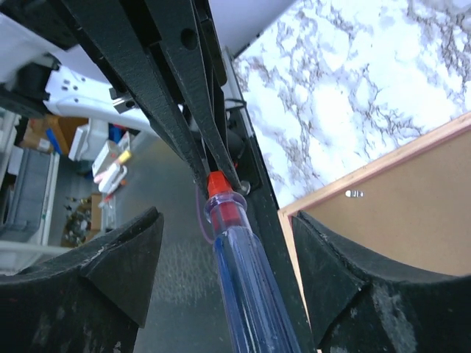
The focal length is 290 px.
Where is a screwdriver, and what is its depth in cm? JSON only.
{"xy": [260, 327], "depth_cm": 8.8}
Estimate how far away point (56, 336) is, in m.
0.066
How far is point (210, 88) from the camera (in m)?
0.165
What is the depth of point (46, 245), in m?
1.853
